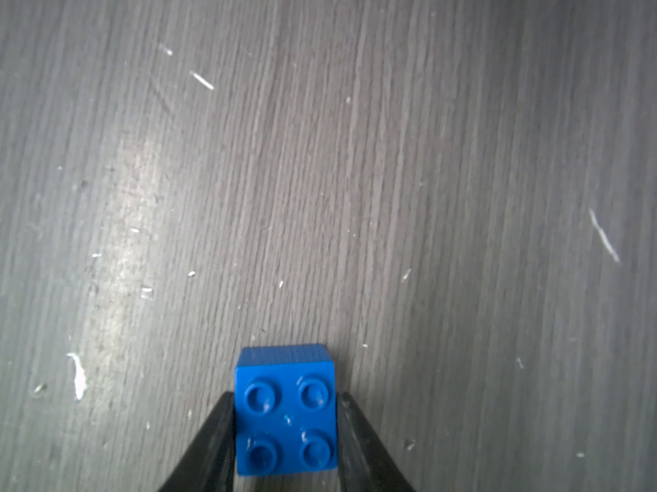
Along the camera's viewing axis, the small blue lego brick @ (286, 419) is 0.083 metres out.
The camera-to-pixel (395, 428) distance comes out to 0.109 metres.
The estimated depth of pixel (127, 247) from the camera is 0.094 metres.
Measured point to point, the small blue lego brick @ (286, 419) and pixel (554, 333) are 0.111 metres apart.
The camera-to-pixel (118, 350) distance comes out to 0.092 metres.
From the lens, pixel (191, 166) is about 0.100 metres away.
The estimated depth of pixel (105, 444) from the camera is 0.090 metres.
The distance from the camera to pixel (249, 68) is 0.105 metres.
